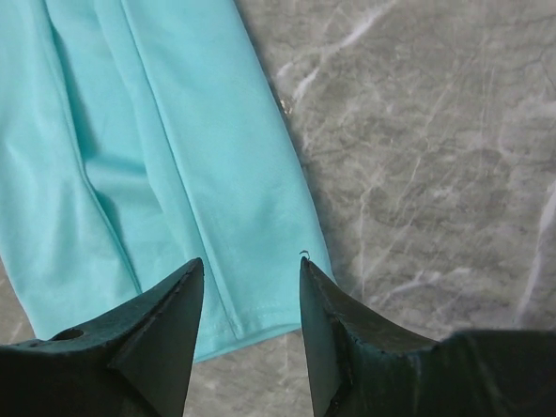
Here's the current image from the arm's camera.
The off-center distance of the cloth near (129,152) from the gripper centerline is 3.5 in left.
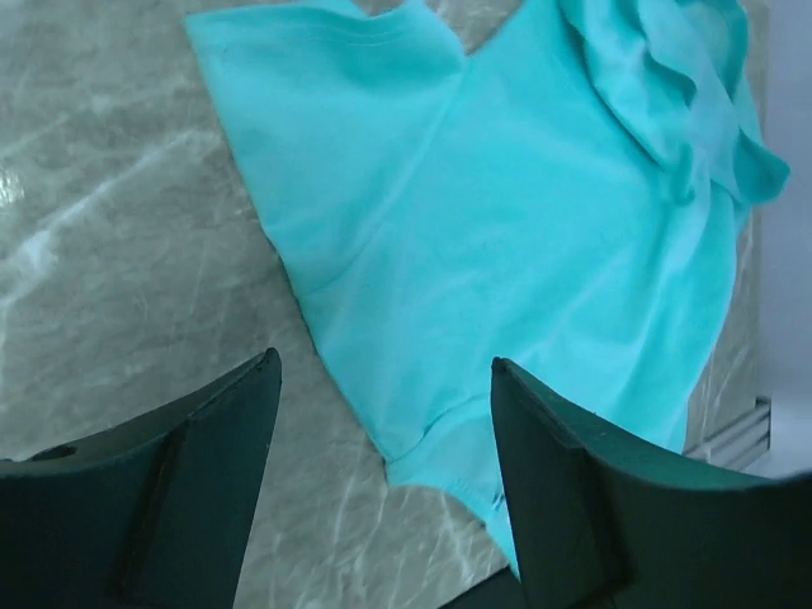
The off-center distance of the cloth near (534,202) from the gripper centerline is 3.8 in right.
